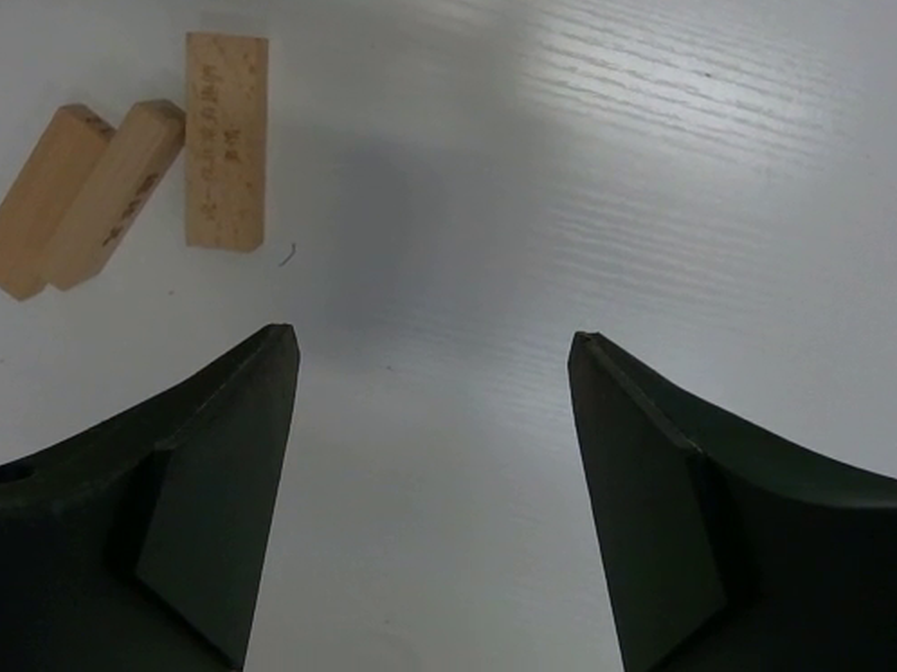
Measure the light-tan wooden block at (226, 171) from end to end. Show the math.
Physical size: about 7.3 cm
Opposite edges: (225, 247), (228, 36)
Size in the image = sqrt((228 - 225)^2 + (247 - 36)^2) = 211 px
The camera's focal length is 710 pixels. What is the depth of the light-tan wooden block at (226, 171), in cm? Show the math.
Depth = focal length * physical size / size in the image = 710 * 7.3 / 211 = 24.6 cm
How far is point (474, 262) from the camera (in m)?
0.26
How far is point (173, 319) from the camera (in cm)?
27.8
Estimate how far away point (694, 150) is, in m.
0.25
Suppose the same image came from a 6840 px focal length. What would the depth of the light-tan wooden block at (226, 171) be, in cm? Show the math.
Depth = focal length * physical size / size in the image = 6840 * 7.3 / 211 = 236.6 cm
